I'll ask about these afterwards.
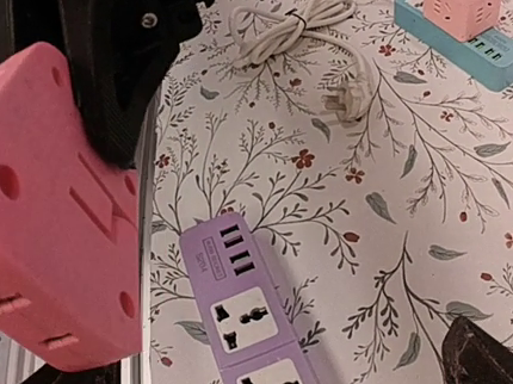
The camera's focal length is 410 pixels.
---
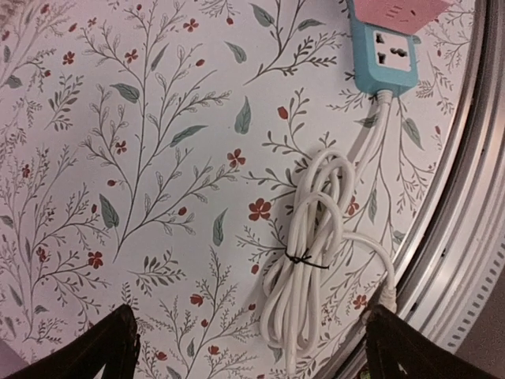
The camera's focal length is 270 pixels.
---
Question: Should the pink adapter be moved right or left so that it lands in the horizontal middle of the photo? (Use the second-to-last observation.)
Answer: Right

